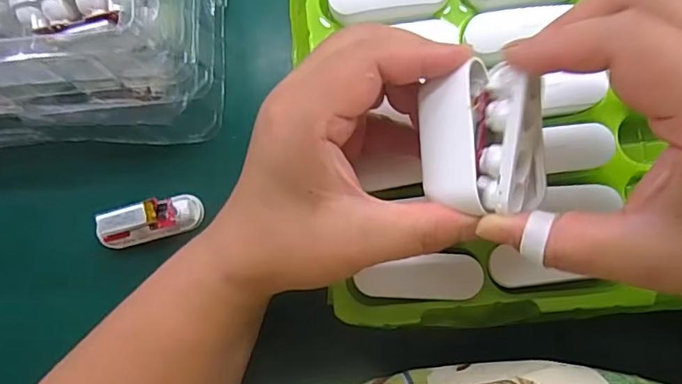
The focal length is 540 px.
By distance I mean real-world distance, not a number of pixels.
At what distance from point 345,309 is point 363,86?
0.422ft

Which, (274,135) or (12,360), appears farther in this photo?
(12,360)

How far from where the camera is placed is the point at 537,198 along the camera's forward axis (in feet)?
0.744

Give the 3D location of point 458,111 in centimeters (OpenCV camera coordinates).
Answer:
(4.9, -3.3, 22.1)

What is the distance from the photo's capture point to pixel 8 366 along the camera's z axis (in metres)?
0.345

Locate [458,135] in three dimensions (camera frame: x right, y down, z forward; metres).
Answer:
(0.049, -0.023, 0.220)

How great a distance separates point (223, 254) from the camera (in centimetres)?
23.8

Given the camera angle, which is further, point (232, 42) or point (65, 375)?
point (232, 42)

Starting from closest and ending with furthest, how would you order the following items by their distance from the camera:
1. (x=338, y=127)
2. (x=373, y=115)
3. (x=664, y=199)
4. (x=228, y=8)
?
(x=664, y=199)
(x=338, y=127)
(x=373, y=115)
(x=228, y=8)

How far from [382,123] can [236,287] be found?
0.104 m

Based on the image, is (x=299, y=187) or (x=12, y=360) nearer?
(x=299, y=187)

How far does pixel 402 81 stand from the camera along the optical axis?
0.219 meters

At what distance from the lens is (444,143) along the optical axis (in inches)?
8.87

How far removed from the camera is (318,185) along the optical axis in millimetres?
217

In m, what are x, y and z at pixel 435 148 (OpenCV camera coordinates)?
(0.041, -0.019, 0.229)

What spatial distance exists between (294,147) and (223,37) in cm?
15.3

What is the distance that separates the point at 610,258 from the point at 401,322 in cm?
12.3

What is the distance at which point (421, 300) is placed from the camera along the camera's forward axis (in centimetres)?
27.9

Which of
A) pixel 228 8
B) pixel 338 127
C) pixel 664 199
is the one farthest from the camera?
pixel 228 8

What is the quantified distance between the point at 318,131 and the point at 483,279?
12.5 cm

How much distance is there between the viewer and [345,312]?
0.941 ft

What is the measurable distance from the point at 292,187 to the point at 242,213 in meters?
0.029

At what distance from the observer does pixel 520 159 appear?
0.705ft
